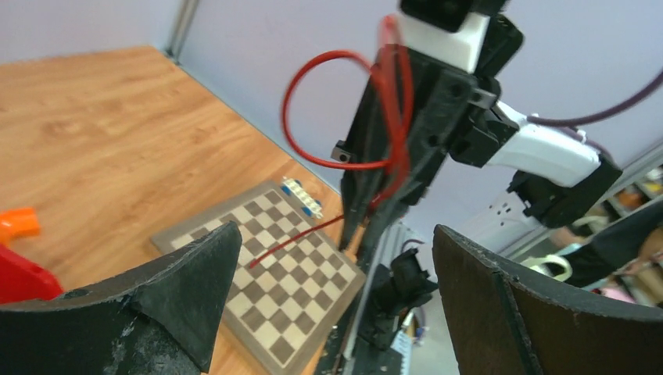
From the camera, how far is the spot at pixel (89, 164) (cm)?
52.5 centimetres
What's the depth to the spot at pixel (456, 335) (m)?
0.118 metres
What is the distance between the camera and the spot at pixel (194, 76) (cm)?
92.8 centimetres
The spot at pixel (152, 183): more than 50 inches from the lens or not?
nope
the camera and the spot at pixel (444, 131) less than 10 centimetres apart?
nope
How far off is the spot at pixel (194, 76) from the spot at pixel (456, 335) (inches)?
39.0 inches
